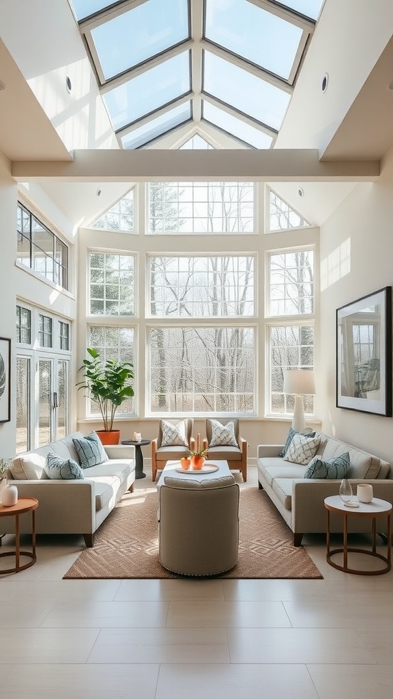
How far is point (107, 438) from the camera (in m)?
7.535
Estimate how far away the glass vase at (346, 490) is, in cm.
391.4
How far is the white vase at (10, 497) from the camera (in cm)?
396.5
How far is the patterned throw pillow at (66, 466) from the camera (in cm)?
458.6
